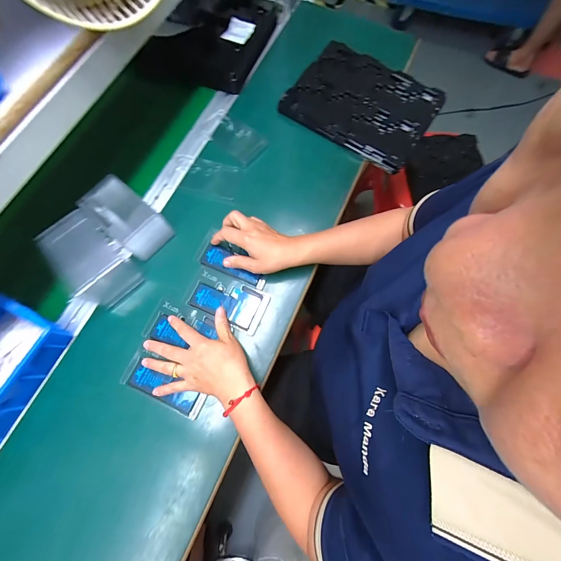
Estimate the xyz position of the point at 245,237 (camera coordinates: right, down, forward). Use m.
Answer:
(-0.054, -0.066, 0.424)

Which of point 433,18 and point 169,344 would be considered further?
point 433,18

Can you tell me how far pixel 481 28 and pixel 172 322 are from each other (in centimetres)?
190.3

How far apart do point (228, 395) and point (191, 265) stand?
0.712 feet

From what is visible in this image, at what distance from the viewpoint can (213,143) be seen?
21.25 inches

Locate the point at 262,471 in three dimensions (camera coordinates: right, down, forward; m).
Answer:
(-0.023, 0.244, 0.355)

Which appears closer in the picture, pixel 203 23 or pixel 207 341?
pixel 207 341

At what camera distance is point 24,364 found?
0.37 meters

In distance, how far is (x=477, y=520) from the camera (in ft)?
0.51

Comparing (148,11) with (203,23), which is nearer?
(148,11)

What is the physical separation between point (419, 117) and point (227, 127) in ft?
1.22

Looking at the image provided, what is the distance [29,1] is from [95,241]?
10.89 inches

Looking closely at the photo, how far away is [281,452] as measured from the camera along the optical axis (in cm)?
35.6

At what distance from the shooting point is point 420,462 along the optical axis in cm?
20.1

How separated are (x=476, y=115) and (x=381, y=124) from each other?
0.52 m

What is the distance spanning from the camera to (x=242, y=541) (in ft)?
3.02

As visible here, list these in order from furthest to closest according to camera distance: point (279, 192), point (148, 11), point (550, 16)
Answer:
point (550, 16), point (279, 192), point (148, 11)

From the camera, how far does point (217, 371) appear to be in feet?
1.24

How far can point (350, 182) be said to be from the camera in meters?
0.55

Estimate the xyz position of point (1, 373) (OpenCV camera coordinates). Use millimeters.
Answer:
(-390, 130, 388)

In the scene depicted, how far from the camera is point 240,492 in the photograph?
1.00 m

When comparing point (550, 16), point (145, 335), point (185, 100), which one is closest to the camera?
point (145, 335)

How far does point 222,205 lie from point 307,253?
203 mm
